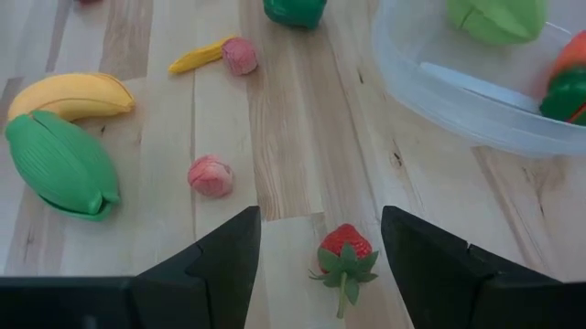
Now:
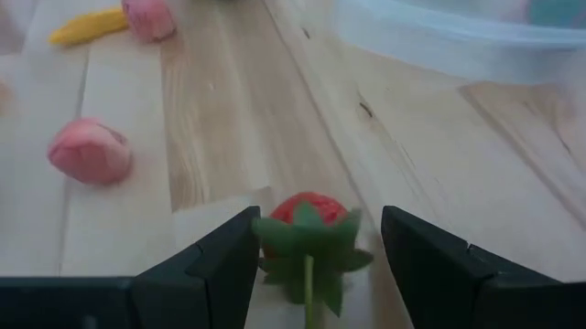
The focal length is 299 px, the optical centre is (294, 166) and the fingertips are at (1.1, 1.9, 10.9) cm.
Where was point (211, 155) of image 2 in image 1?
[285, 183]
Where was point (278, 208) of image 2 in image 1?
[329, 237]
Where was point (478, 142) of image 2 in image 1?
[475, 196]
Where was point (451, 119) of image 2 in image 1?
[460, 175]
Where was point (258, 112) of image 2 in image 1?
[318, 150]
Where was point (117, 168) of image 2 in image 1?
[227, 189]
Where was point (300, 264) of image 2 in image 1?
[339, 277]
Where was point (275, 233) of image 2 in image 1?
[327, 258]
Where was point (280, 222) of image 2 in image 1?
[331, 252]
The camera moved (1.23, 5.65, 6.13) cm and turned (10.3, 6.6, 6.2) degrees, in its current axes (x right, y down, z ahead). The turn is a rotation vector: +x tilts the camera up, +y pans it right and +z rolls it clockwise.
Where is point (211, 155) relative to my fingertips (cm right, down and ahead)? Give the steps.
Match in image 1: (285, 183)
Lens distortion: small
With the camera's turn undone = (285, 183) rotated by (-10.3, -6.6, -6.2) degrees = (254, 241)
Parallax in y = 241 - 155 = 86 px
Pixels from centre = 241 - 166 = 75 px
Depth = (focal length · move down - pixels from centre · move ahead) / parallax = (299 · 5.65 - 75 · 6.13) / 86 = (1689.35 - 459.75) / 86 = 1229.6 / 86 = 14.3 cm
Right of the camera = (x - centre x) · depth / focal length = (211 - 294) · 14.3 / 299 = -4.0 cm
Down from the camera = (y - centre y) · depth / focal length = (155 - 166) · 14.3 / 299 = -0.5 cm
From the fingertips = (right, down, depth) - fingertips = (-4.0, -0.5, 14.3) - (1.1, 1.9, 10.9) = (-5.1, -2.4, 3.4) cm
If I closed now, would that point be between the fingertips? no
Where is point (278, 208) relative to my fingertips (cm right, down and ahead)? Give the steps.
Match in image 1: (329, 237)
Lens distortion: small
With the camera's turn undone = (329, 237) rotated by (-10.3, -6.6, -6.2) degrees = (306, 293)
Parallax in y = 293 - 208 = 85 px
Pixels from centre = 293 - 166 = 127 px
Depth = (focal length · move down - pixels from centre · move ahead) / parallax = (299 · 5.65 - 127 · 6.13) / 85 = (1689.35 - 778.51) / 85 = 910.84 / 85 = 10.7 cm
Right of the camera = (x - centre x) · depth / focal length = (278 - 294) · 10.7 / 299 = -0.6 cm
Down from the camera = (y - centre y) · depth / focal length = (208 - 166) · 10.7 / 299 = 1.5 cm
From the fingertips = (right, down, depth) - fingertips = (-0.6, 1.5, 10.7) - (1.1, 1.9, 10.9) = (-1.7, -0.4, -0.2) cm
If I closed now, would that point be between the fingertips? yes
